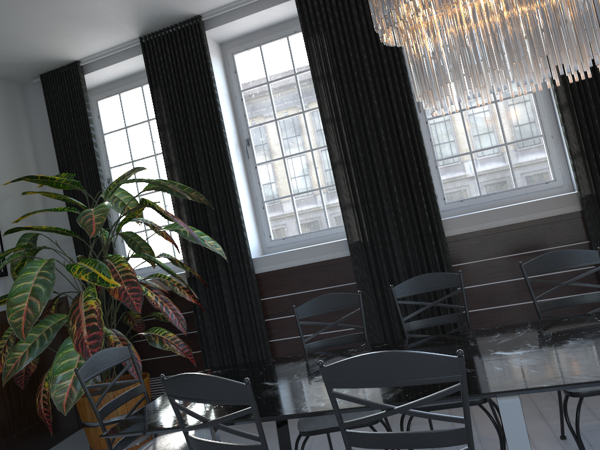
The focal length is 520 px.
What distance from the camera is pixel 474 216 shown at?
3789mm

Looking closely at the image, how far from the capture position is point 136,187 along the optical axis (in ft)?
16.7

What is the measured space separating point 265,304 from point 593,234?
8.14 ft

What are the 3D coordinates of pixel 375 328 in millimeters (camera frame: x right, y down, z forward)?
(579, 948, 3960)

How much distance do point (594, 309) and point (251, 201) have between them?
281 centimetres

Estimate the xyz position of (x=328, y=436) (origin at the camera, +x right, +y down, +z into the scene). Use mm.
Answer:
(158, 1290, 2887)

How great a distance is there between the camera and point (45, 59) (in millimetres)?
4598

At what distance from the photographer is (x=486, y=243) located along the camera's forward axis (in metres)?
3.77

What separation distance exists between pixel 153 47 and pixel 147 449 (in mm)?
3325

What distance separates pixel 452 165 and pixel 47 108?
3706 mm

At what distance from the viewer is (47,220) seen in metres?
4.99

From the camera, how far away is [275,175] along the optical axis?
465 cm

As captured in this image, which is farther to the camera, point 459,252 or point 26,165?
point 26,165

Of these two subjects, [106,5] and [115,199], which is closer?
[106,5]

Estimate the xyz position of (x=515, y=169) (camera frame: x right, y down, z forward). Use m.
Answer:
(1.67, -0.27, 4.03)

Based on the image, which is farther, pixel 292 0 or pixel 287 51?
pixel 287 51

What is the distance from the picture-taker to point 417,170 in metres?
3.83

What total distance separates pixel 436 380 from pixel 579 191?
267cm

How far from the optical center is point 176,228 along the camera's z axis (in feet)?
13.0

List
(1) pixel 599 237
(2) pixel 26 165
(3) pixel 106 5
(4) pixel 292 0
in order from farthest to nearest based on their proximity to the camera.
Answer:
1. (2) pixel 26 165
2. (4) pixel 292 0
3. (3) pixel 106 5
4. (1) pixel 599 237

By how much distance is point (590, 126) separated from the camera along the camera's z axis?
3.49 meters

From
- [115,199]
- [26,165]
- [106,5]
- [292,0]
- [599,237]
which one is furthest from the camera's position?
[26,165]

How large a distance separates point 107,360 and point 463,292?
190cm
